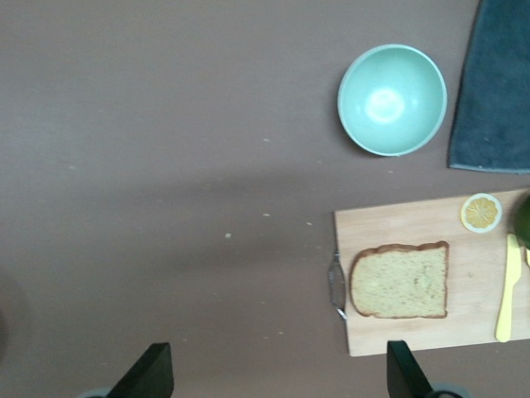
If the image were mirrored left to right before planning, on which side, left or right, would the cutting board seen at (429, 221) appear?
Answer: Left.
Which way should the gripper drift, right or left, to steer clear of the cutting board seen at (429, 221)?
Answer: Left.
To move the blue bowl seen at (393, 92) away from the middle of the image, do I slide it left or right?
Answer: Right.
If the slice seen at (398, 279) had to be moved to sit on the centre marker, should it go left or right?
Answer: Left.
